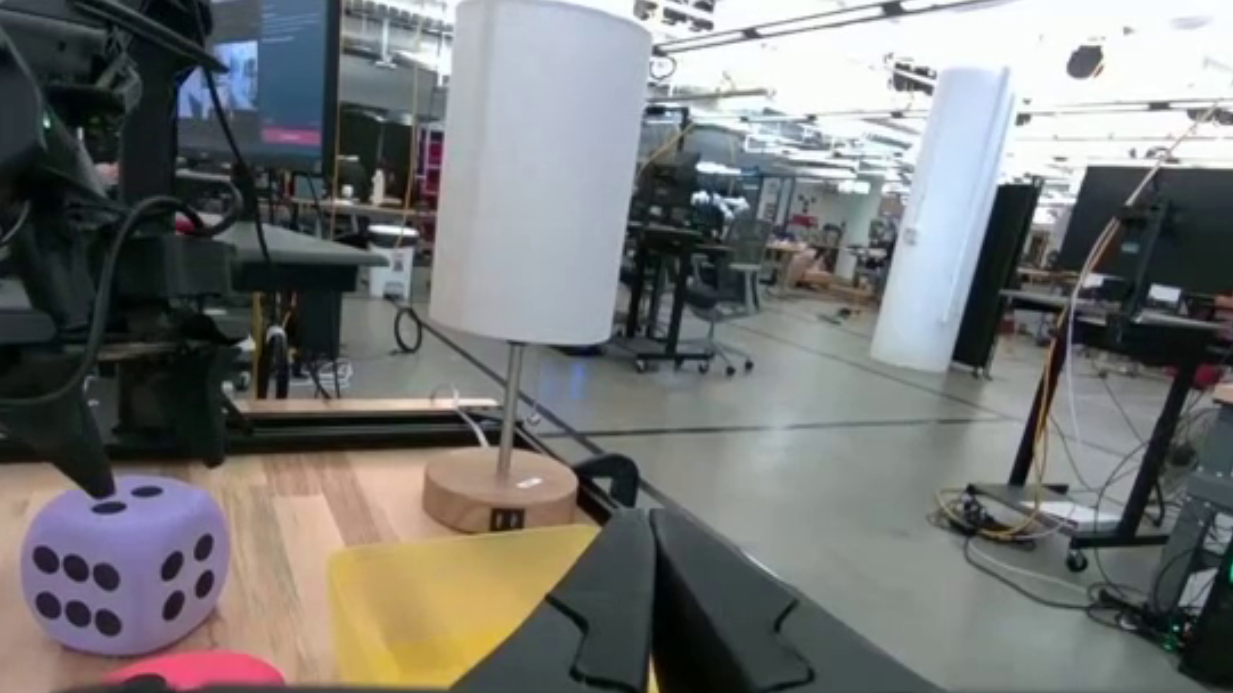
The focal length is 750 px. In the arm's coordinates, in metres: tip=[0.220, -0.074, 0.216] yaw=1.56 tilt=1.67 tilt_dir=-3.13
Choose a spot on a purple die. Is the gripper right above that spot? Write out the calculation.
Purple die: at (128, 555)
Spot straight below the gripper: below the image
Offset right in the image ≈ -0.236 m
Offset up in the image ≈ 0.264 m
Image right, in the arm's axes = (cos(yaw), sin(yaw)) = (cos(1.56), sin(1.56)) = (0.011, 1.000)
Image up, in the arm's axes = (-sin(yaw), cos(yaw)) = (-1.000, 0.011)
Move = offset right × image right + offset up × image up = -0.236 × (0.011, 1.000) + 0.264 × (-1.000, 0.011) = (-0.267, -0.233) m
Target = tip + move = (0.220, -0.074) + (-0.267, -0.233) = (-0.047, -0.307) m
Length of the move = √((-0.267)² + (-0.233)²) = 0.354 m
Lined up (within 0.02 m)? 0.354 ≥ 0.02, so no
